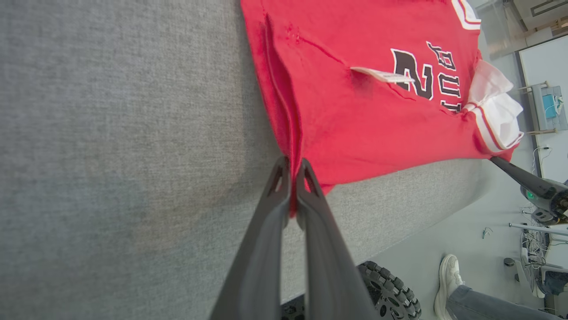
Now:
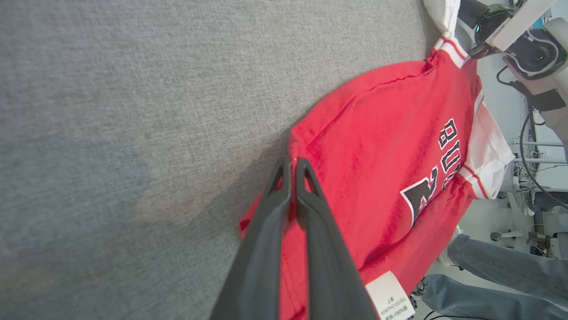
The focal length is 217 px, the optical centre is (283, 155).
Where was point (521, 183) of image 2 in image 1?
[530, 256]
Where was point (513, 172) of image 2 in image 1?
[521, 242]
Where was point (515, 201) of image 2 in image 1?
[524, 272]
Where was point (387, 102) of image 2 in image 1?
out of view
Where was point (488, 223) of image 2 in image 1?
[493, 291]
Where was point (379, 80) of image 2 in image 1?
out of view
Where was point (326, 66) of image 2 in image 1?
out of view
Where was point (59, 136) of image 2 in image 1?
out of view
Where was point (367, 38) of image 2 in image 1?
out of view
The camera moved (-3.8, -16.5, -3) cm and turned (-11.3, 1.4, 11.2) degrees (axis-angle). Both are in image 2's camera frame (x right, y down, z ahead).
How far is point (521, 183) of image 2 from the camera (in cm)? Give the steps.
Same point in image 1: (530, 256)
Lens distortion: too large to triangulate
Depth by eye: about 198.9 cm
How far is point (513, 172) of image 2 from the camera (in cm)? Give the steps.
Same point in image 1: (521, 242)
Lens distortion: too large to triangulate
Depth by eye: about 187.1 cm
